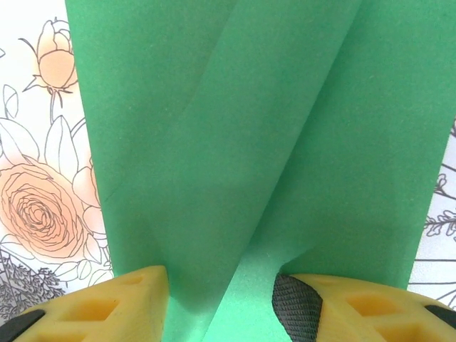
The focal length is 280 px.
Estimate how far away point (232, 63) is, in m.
0.064
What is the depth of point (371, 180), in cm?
6.6
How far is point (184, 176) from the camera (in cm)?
7.7
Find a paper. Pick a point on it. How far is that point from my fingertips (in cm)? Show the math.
Where the fingertips would meet: pixel (233, 276), depth ≈ 9.3 cm
Paper: pixel (250, 142), depth ≈ 6.9 cm
Ahead = object depth − fingertip depth = 6.9 − 9.3 = -2.4 cm
Right of the fingertips ≈ 0.4 cm
Down from the fingertips ≈ -4.3 cm
Total distance = √(ahead² + right² + down²) = √((-2.4)² + 0.4² + (-4.3)²) = 4.9 cm
